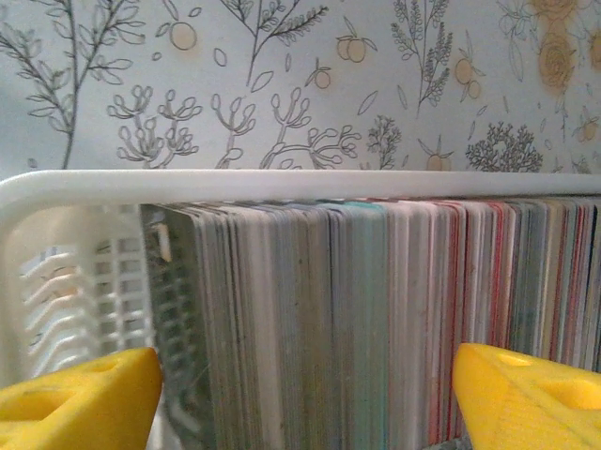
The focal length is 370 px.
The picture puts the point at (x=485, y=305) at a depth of 12.4 cm.
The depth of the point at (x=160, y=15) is 12.3 cm.
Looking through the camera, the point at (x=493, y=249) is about 12.2 cm away.
